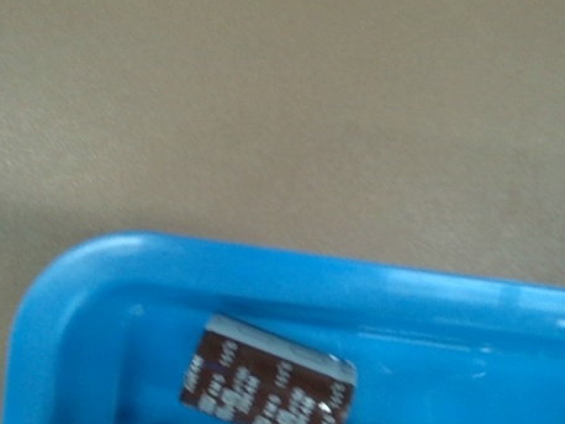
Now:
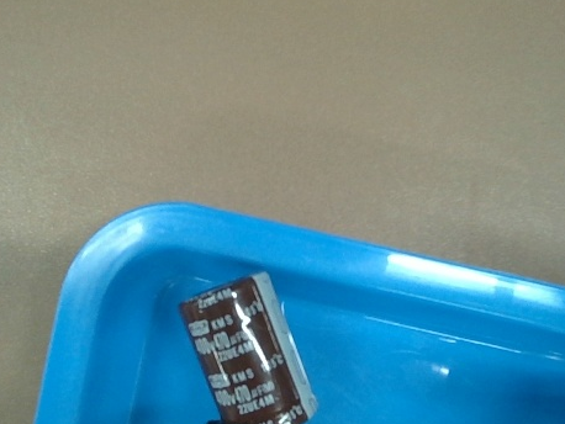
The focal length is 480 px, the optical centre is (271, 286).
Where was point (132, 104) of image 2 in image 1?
[135, 2]
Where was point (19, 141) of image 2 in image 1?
[2, 40]
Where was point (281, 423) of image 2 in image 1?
moved
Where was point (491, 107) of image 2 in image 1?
[551, 24]
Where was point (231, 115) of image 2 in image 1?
[249, 20]
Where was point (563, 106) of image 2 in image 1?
out of view
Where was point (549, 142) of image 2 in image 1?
out of view
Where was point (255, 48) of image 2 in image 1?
out of view
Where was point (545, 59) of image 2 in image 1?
out of view
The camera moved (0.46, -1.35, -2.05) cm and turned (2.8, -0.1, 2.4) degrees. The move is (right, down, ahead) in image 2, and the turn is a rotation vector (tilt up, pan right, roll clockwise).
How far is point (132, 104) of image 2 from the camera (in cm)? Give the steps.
Same point in image 1: (135, 2)
Lens distortion: small
With the camera's turn undone = (135, 2) rotated by (-2.8, 0.1, -2.4) degrees = (129, 39)
Parallax in y = 39 - 104 = -65 px
Pixels from centre = 39 - 286 = -247 px
Depth = (focal length * move down - pixels from centre * move ahead) / parallax = (480 * (-1.35) - (-247) * (-2.05)) / (-65) = (-648 - 506.35) / (-65) = -1154.35 / (-65) = 17.8 cm
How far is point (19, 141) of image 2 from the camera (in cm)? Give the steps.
Same point in image 1: (2, 40)
Lens distortion: small
With the camera's turn undone = (2, 40) rotated by (-2.8, 0.1, -2.4) degrees = (0, 80)
Parallax in y = 80 - 141 = -61 px
Pixels from centre = 80 - 286 = -206 px
Depth = (focal length * move down - pixels from centre * move ahead) / parallax = (480 * (-1.35) - (-206) * (-2.05)) / (-61) = (-648 - 422.3) / (-61) = -1070.3 / (-61) = 17.5 cm
